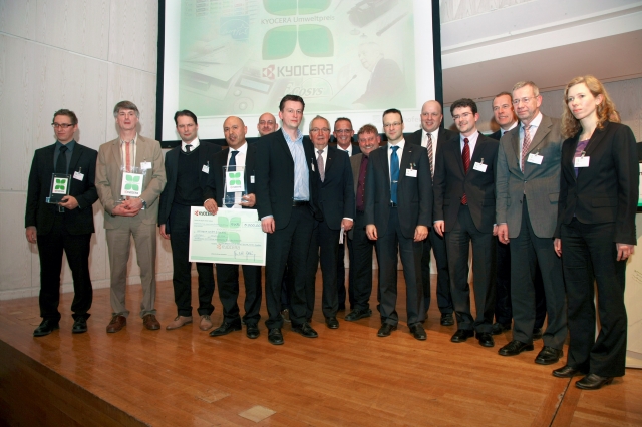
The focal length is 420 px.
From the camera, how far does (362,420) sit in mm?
1738

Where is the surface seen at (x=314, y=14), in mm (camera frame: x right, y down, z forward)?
(-82, -2514, 5266)

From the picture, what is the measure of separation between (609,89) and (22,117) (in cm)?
743

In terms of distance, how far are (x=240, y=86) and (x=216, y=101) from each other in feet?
1.28

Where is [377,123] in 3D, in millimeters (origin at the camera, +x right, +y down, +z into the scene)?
(686, -1086, 5047)

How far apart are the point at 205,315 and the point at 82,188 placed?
4.58ft

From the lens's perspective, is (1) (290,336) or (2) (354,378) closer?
(2) (354,378)

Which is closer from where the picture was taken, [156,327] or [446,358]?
[446,358]

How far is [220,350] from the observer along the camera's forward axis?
271 centimetres

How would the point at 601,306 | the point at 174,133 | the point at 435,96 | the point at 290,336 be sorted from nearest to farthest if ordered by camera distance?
the point at 601,306 < the point at 290,336 < the point at 435,96 < the point at 174,133

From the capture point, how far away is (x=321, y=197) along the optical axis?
10.2ft

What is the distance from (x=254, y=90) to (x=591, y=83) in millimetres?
4130

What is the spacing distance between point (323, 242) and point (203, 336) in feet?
3.68

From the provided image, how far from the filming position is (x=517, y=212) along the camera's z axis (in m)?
2.55

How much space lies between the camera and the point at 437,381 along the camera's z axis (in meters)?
2.15

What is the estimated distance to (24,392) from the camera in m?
2.66

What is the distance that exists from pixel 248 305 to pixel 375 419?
4.98 feet

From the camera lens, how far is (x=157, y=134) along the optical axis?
224 inches

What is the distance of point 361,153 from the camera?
390cm

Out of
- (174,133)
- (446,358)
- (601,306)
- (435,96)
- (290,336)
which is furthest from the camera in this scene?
(174,133)

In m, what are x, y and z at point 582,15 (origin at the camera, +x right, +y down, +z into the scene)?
(2.69, -2.04, 4.30)

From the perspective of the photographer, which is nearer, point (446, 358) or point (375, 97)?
point (446, 358)

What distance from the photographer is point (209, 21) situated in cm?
561
